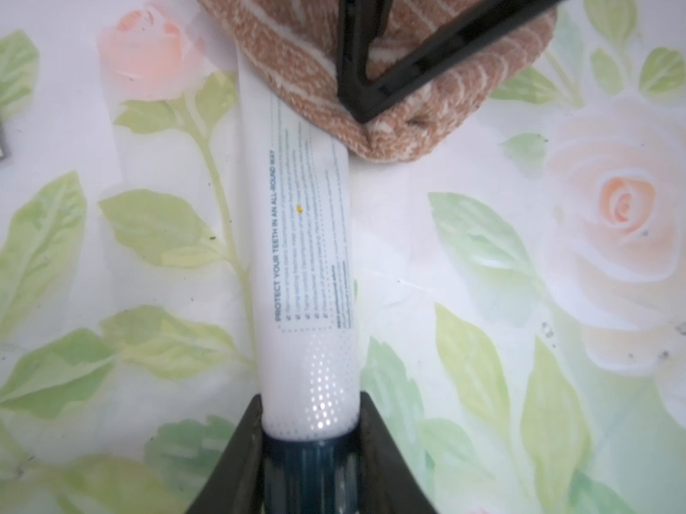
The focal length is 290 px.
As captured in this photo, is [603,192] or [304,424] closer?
[304,424]

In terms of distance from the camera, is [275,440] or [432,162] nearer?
[275,440]

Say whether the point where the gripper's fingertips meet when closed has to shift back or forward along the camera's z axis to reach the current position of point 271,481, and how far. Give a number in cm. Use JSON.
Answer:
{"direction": "back", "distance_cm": 2.3}

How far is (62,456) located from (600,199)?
22.6cm

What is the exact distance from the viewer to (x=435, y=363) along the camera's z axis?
11.2 centimetres

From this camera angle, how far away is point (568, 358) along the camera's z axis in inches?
4.79

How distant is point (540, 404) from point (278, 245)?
0.112 meters

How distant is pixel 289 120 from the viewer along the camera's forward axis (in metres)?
0.105

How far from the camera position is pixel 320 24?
10.7 centimetres

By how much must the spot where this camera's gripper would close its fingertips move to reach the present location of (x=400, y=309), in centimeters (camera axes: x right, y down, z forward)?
(3.0, -3.0, 1.7)

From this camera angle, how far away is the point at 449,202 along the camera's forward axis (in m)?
0.126

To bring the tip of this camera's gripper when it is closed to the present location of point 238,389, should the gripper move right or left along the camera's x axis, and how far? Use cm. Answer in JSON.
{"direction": "left", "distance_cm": 2.7}

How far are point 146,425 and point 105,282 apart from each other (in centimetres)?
4.8

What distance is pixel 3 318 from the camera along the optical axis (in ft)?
0.288

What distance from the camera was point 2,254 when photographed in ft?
0.299

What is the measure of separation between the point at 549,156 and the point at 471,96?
53 millimetres

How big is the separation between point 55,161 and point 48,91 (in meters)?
0.030

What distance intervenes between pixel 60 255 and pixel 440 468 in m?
0.152

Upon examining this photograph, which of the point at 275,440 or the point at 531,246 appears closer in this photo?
the point at 275,440

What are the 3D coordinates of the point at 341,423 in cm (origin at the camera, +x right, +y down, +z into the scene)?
(-0.1, 4.1, 7.7)

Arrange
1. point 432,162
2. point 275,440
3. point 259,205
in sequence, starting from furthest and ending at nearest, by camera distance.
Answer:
point 432,162
point 259,205
point 275,440

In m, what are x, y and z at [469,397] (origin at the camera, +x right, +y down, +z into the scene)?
(0.045, 0.048, 0.112)

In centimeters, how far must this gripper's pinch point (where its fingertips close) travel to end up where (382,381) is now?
2.6

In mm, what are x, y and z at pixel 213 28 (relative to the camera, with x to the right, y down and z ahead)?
(-58, -96, 122)

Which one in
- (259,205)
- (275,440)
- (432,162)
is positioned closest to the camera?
(275,440)

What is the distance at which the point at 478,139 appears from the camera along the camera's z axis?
13.5 cm

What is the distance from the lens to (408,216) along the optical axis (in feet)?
0.399
